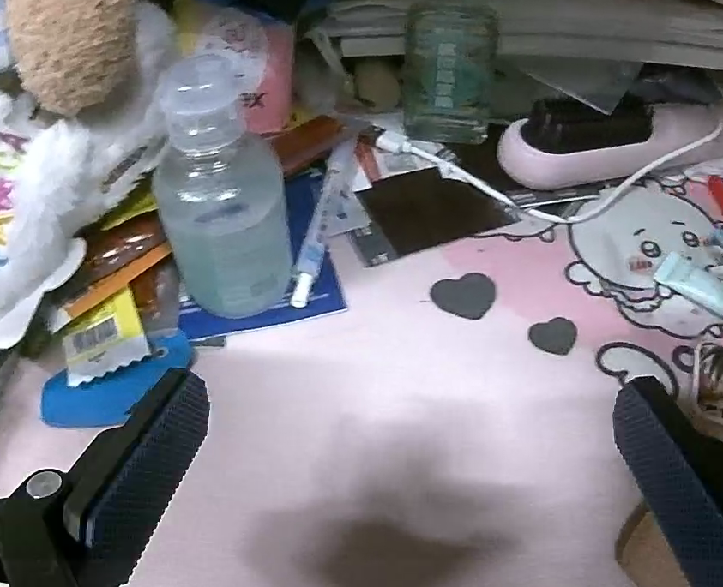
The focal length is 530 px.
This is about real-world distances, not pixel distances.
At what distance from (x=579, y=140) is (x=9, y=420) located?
29.9cm

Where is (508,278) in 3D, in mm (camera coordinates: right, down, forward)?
(66, -6, 231)

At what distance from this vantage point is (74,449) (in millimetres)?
178

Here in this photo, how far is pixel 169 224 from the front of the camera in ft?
0.581

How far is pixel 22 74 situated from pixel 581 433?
0.241 metres

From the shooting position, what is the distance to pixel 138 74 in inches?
7.56

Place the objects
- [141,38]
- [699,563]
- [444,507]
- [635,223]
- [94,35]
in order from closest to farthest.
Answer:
[699,563]
[94,35]
[444,507]
[141,38]
[635,223]

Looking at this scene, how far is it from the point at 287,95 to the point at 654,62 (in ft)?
0.761

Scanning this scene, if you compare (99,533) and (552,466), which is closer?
(99,533)

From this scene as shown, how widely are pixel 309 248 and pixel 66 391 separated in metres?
0.122

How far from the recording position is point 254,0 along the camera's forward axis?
0.214 m

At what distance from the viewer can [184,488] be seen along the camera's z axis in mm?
174

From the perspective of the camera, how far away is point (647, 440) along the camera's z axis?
0.300 ft

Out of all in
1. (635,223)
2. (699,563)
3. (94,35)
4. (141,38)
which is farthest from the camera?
(635,223)

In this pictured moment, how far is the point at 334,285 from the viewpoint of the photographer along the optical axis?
22.9cm

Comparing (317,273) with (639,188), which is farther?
(639,188)

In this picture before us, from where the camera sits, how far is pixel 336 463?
7.13 inches

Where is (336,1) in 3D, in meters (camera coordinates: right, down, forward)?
(-0.018, -0.174, 0.282)

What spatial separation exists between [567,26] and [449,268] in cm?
15.8

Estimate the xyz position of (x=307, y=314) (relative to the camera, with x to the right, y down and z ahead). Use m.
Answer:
(-0.022, 0.009, 0.219)

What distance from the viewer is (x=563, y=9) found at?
252mm

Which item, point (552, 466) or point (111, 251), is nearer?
point (552, 466)

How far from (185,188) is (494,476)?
145mm
